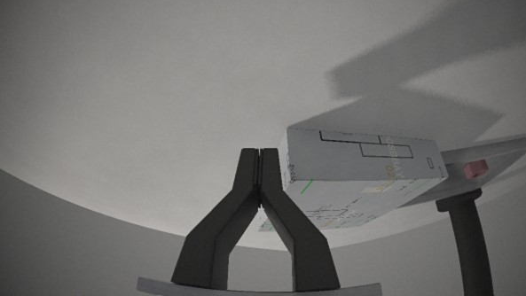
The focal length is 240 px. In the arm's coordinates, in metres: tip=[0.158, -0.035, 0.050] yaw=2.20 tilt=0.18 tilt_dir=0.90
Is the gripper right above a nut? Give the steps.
Nut: at (475, 168)
Going straight down, the gripper lands at: (260, 121)
Gap right in the image ≈ 0.224 m
Gap up in the image ≈ -0.084 m
Image right, in the arm's axes = (cos(yaw), sin(yaw)) = (cos(2.20), sin(2.20)) = (-0.589, 0.808)
Image up, in the arm's axes = (-sin(yaw), cos(yaw)) = (-0.808, -0.589)
Move = gap right * image right + gap up * image up = 0.224 * (-0.589, 0.808) + (-0.084) * (-0.808, -0.589) = (-0.064, 0.230) m
New position = tip + move = (0.158, -0.035) + (-0.064, 0.230) = (0.094, 0.195) m
Distance to move = sqrt((-0.064)^2 + 0.230^2) = 0.239 m
Lined up (within 0.02 m)? 0.239 >= 0.02, so no
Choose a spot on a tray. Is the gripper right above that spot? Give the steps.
Tray: at (470, 154)
Going straight down, the gripper lands at: (260, 121)
Gap right in the image ≈ 0.189 m
Gap up in the image ≈ -0.053 m
Image right, in the arm's axes = (cos(yaw), sin(yaw)) = (cos(2.20), sin(2.20)) = (-0.589, 0.808)
Image up, in the arm's axes = (-sin(yaw), cos(yaw)) = (-0.808, -0.589)
Move = gap right * image right + gap up * image up = 0.189 * (-0.589, 0.808) + (-0.053) * (-0.808, -0.589) = (-0.068, 0.184) m
New position = tip + move = (0.158, -0.035) + (-0.068, 0.184) = (0.090, 0.149) m
Distance to move = sqrt((-0.068)^2 + 0.184^2) = 0.196 m
Lined up (within 0.02 m)? 0.196 >= 0.02, so no
